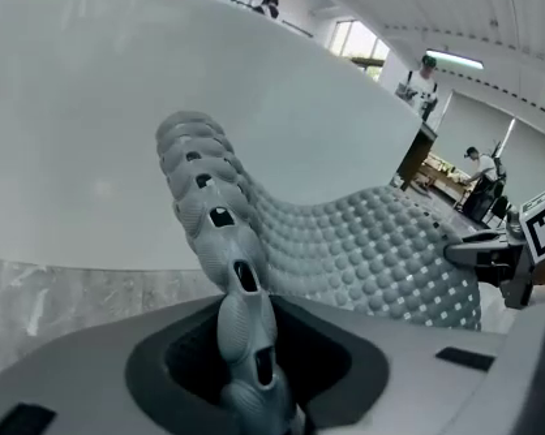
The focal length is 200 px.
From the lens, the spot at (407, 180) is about 183 centimetres away.
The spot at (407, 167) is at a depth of 180 centimetres.
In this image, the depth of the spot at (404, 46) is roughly 298 centimetres.
